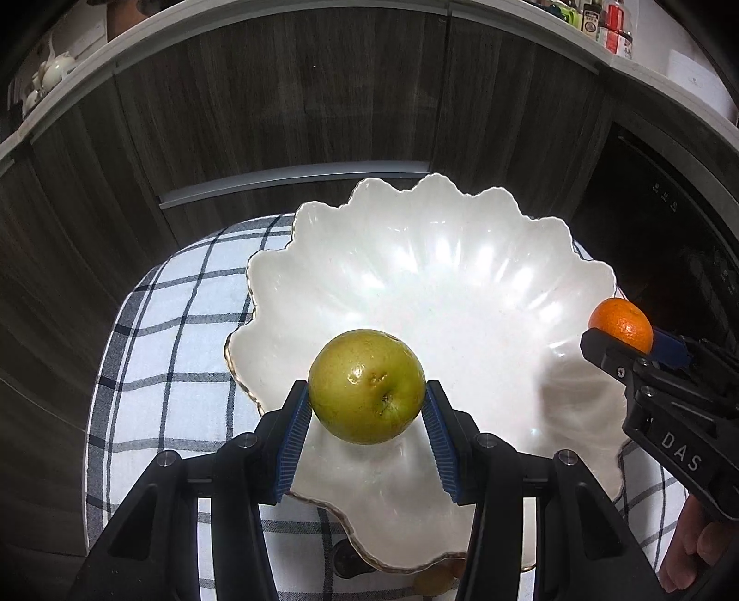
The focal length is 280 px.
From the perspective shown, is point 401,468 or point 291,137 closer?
point 401,468

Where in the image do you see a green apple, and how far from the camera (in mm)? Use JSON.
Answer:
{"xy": [366, 386], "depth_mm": 97}

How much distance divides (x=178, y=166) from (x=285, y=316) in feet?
1.615

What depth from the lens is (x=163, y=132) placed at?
343 millimetres

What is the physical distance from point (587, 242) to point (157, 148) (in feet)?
3.177

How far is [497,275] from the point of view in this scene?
239 mm

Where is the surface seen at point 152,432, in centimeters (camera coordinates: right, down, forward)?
(-16.4, 9.0, 15.7)

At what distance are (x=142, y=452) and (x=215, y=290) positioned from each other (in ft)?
0.519

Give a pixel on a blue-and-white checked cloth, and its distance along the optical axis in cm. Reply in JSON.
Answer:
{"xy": [176, 333], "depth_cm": 20.7}

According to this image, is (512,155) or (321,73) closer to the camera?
(321,73)

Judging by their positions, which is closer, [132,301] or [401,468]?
[401,468]

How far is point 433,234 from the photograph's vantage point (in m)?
0.244

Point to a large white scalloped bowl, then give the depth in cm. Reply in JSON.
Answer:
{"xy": [462, 241], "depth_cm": 24.4}

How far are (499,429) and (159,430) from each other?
249 mm

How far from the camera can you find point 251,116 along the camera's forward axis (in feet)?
1.221

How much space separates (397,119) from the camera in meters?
0.412

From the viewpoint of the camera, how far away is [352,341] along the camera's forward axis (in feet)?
0.352

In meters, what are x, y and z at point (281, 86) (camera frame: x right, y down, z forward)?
(-0.139, -0.374, 0.338)

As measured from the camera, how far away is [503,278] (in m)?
0.237

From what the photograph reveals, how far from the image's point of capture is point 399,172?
50.1 cm

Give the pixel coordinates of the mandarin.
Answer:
[621, 326]
